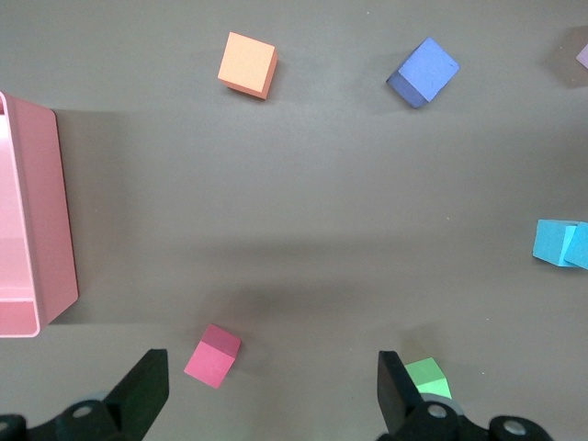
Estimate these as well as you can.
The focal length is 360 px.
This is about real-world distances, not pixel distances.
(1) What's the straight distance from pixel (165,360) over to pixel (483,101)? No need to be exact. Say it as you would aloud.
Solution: Fifty-five centimetres.
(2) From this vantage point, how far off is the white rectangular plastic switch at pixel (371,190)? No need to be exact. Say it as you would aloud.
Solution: No white rectangular plastic switch in this image.
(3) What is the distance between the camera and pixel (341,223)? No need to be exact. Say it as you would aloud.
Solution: Fifty-six centimetres.
